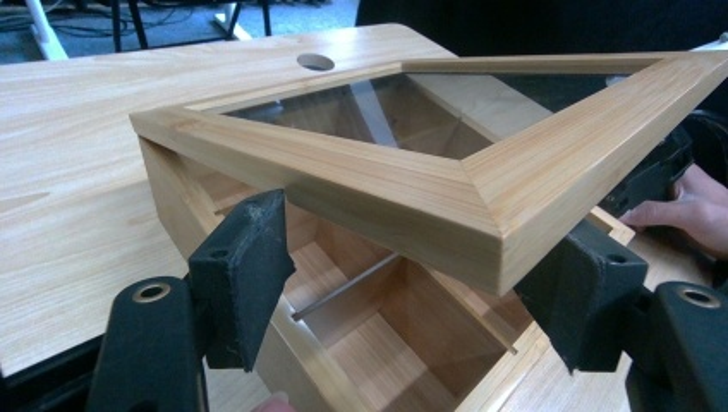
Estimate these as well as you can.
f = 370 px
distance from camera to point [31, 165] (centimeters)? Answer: 27.8 centimeters
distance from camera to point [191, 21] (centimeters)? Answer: 179.5 centimeters
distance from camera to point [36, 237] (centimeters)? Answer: 23.8 centimeters
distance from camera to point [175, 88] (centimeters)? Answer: 38.5 centimeters
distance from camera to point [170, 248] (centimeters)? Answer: 25.2 centimeters
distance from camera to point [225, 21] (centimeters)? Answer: 182.8 centimeters
